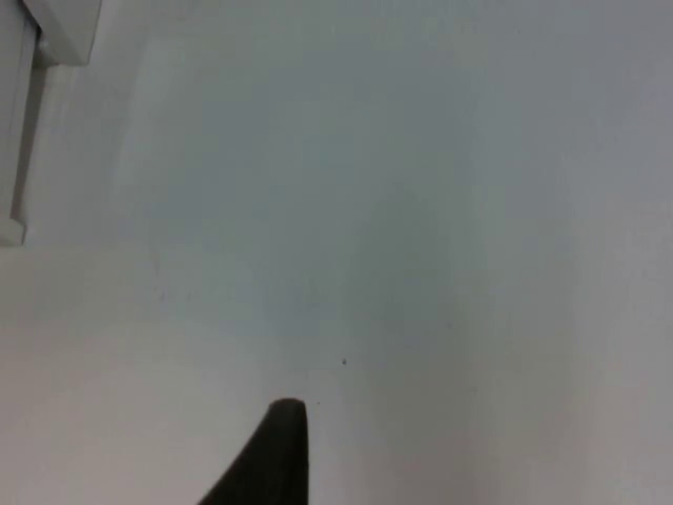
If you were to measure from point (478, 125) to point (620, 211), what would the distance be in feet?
0.33

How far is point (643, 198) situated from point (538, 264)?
81mm

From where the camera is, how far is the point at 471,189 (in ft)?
1.31

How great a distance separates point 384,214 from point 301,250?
56mm

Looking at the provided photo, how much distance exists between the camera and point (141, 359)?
1.189ft

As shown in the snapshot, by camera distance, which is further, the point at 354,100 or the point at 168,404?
the point at 354,100

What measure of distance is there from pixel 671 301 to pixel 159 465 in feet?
0.99

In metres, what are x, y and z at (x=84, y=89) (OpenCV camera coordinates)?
(-0.165, -0.119, 0.425)

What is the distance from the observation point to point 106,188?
0.40 m

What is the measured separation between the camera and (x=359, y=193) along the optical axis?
39.8 centimetres

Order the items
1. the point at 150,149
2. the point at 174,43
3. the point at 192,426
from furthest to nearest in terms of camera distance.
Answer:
the point at 174,43 → the point at 150,149 → the point at 192,426

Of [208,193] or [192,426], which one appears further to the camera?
[208,193]

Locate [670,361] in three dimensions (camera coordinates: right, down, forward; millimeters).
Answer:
(187, 50, 361)

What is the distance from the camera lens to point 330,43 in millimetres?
438

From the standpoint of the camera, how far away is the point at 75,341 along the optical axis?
0.37m

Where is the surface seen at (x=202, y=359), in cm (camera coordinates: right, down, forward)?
(-7.5, 5.0, 36.2)

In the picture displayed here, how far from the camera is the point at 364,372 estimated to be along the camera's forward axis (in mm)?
359

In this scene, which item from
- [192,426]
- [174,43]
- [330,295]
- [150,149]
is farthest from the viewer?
[174,43]

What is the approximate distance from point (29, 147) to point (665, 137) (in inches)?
15.87

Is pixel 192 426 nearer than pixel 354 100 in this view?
Yes

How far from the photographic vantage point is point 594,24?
1.453 ft

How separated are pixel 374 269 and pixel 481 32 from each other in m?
0.19

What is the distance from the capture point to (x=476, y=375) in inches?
14.11
